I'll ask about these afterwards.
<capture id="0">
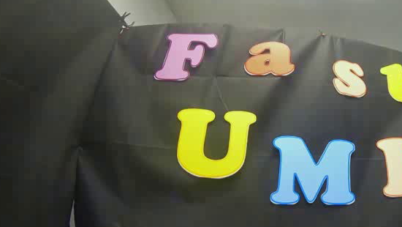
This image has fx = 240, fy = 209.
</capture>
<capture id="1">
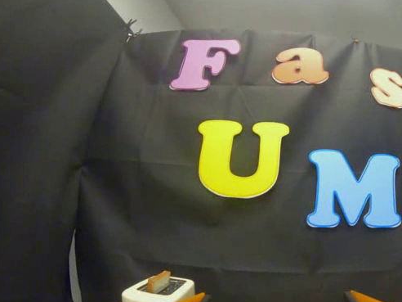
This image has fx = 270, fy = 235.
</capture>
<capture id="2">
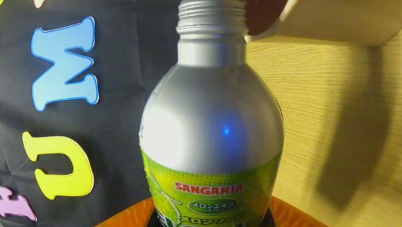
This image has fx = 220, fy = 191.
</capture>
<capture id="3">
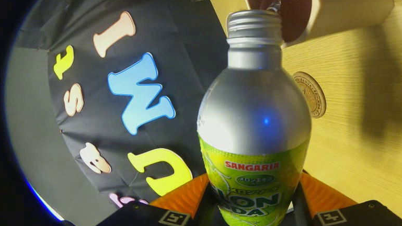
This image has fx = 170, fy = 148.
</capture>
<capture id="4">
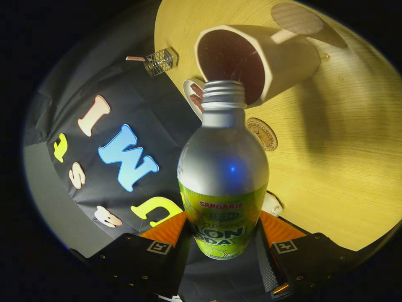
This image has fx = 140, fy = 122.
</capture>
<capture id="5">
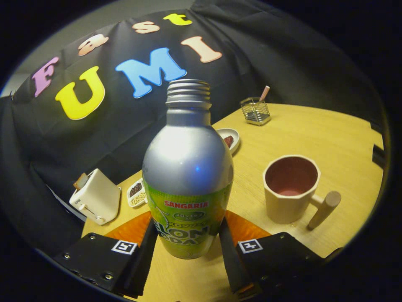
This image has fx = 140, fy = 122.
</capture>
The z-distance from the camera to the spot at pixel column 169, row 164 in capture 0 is 92.5 cm.
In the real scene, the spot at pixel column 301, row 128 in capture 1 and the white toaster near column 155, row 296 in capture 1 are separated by 76.1 cm, point to point.
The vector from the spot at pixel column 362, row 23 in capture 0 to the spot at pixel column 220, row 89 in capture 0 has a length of 172.0 cm.
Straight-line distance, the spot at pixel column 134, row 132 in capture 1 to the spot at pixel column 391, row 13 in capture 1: 208.2 cm.
